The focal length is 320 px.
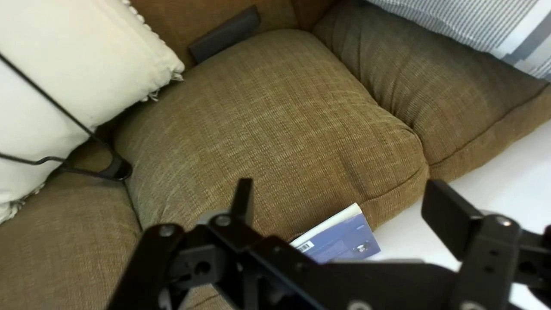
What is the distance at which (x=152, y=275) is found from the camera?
0.286 feet

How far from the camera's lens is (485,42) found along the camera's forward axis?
20.57 inches

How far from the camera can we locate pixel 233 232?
0.11 m

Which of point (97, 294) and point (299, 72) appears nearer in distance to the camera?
point (97, 294)

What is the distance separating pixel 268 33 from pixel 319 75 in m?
0.21

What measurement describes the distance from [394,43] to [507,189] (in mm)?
382

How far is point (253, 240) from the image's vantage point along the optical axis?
0.10 meters

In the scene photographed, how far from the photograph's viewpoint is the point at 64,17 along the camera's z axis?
46.1cm

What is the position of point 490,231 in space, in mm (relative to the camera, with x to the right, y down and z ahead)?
(73, 26, 108)

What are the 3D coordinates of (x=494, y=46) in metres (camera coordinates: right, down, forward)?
(0.356, -0.181, 0.518)

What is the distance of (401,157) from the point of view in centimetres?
54.4

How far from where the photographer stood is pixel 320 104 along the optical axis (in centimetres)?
58.5

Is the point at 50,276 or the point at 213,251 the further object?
the point at 50,276

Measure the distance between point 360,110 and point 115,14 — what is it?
0.45 meters

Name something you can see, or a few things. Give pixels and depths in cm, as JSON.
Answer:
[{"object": "dark strip", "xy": [226, 34], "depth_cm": 73.0}]

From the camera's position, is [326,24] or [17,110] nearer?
[17,110]

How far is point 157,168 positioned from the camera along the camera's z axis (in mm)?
584

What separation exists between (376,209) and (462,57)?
0.32 m
